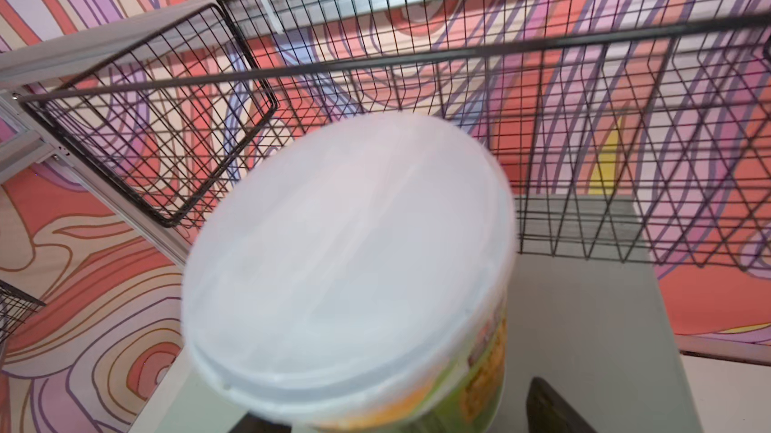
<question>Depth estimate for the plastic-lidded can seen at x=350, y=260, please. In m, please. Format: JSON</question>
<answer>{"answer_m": 0.06}</answer>
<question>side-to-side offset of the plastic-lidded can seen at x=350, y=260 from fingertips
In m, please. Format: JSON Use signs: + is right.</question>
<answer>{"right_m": -0.01}</answer>
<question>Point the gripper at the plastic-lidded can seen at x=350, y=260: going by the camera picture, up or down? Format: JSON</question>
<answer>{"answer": "up"}</answer>
